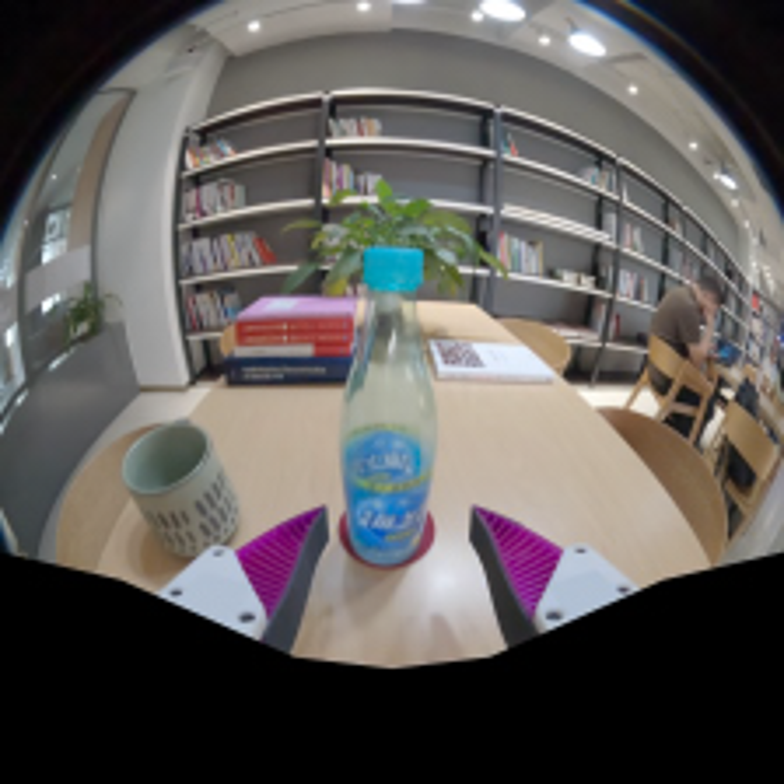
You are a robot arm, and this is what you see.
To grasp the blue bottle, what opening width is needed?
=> 4.9 cm
